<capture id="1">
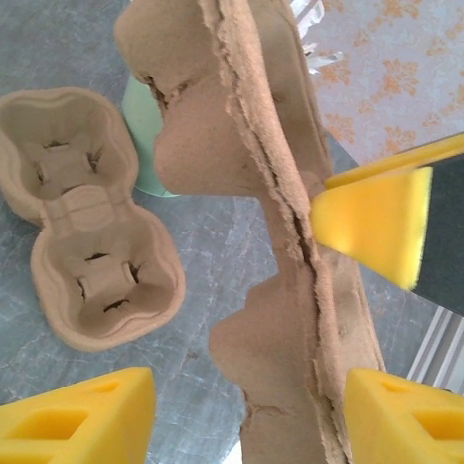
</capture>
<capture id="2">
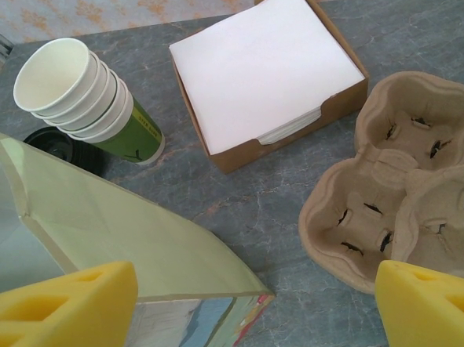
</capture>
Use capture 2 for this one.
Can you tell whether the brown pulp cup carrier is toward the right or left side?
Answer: right
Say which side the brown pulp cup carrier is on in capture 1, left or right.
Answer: left
